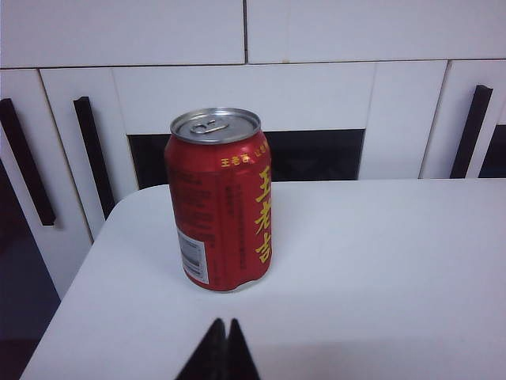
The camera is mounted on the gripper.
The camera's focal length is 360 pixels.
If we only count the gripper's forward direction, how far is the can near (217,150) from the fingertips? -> roughly 4.4 inches
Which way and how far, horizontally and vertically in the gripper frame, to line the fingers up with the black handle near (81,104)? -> left 6.6 inches and down 1.3 inches
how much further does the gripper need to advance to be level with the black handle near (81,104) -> roughly 10.8 inches
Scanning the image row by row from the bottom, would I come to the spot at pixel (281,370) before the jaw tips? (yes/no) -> yes
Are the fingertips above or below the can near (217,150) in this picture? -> below
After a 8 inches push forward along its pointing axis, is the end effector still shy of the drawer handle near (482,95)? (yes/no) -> yes
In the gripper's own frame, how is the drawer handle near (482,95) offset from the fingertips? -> right 9.0 inches, down 1.1 inches and forward 11.8 inches
